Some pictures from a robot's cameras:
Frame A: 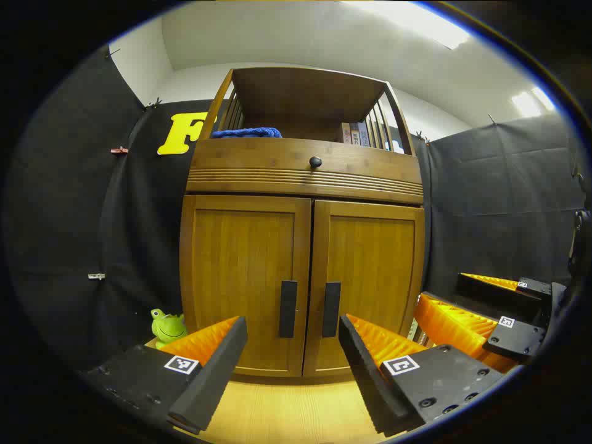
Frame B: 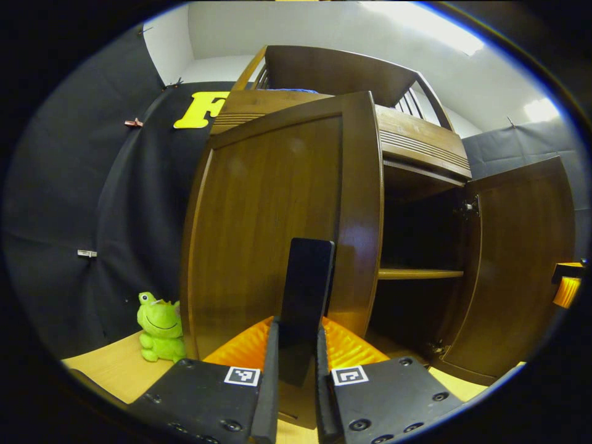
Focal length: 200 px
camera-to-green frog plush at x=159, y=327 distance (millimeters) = 313
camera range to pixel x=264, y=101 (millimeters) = 335
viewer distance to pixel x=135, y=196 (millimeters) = 664
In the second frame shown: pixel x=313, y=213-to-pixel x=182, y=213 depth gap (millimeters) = 541
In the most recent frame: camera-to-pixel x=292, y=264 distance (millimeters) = 130
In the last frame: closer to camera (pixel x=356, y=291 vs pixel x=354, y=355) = pixel x=354, y=355
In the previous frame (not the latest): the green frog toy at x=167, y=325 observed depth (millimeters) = 428
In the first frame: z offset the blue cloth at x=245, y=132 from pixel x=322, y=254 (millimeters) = 66
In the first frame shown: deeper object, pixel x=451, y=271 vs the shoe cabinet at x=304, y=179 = pixel x=451, y=271
